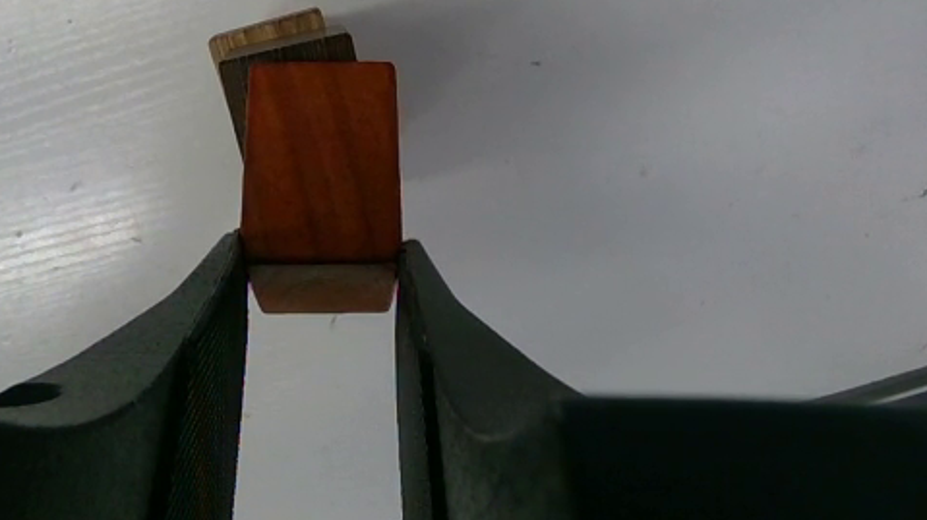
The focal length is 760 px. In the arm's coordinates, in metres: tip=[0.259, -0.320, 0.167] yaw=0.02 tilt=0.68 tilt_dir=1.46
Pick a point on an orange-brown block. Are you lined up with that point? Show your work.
Orange-brown block: at (322, 180)
Going straight down, the gripper lands at: (324, 244)
Error right in the image ~ -0.001 m
Error up in the image ~ 0.011 m
Image right, in the arm's axes = (cos(yaw), sin(yaw)) = (cos(0.02), sin(0.02)) = (1.000, 0.020)
Image up, in the arm's axes = (-sin(yaw), cos(yaw)) = (-0.020, 1.000)
Move = error right * image right + error up * image up = -0.001 * (1.000, 0.020) + 0.011 * (-0.020, 1.000) = (-0.001, 0.011) m
Target = tip + move = (0.259, -0.320) + (-0.001, 0.011) = (0.258, -0.309) m
Length of the move = sqrt((-0.001)**2 + 0.011**2) = 0.011 m
Lined up (within 0.02 m)? 0.011 < 0.02, so yes
